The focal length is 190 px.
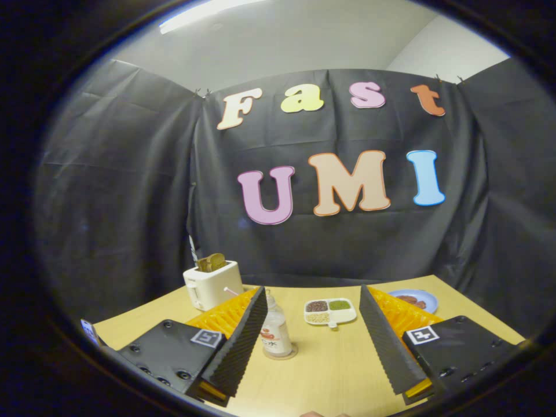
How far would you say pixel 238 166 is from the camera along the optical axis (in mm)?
1004

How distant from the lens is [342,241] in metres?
0.782

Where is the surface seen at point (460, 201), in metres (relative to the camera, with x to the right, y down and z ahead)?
(0.789, -0.047, 0.550)

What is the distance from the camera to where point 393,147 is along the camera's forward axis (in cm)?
71.8

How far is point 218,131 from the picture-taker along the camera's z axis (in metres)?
1.090

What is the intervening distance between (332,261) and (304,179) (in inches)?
17.63

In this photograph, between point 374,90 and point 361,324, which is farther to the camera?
point 374,90

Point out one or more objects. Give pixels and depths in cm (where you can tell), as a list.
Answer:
- pale wooden table (340, 370)
- round coaster (283, 355): 30.2 cm

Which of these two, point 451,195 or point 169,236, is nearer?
point 451,195

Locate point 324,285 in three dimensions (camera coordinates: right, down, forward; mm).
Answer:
(206, 415, 808)

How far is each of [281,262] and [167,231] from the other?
26.77 inches

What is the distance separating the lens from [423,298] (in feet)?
1.299

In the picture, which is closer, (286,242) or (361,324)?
(361,324)

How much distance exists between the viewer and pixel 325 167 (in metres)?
0.814

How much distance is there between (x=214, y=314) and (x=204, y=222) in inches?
41.35

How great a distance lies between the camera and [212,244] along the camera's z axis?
1.051 m

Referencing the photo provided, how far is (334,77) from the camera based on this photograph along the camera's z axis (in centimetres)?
85.6

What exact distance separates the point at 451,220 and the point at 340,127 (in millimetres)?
725
